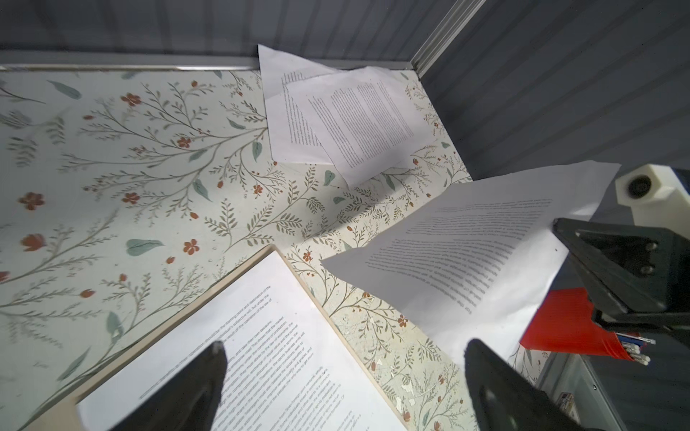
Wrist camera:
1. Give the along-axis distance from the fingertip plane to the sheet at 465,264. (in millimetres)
~101 mm
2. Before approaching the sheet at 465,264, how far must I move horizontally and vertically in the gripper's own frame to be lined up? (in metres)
0.103 m right and 0.037 m down
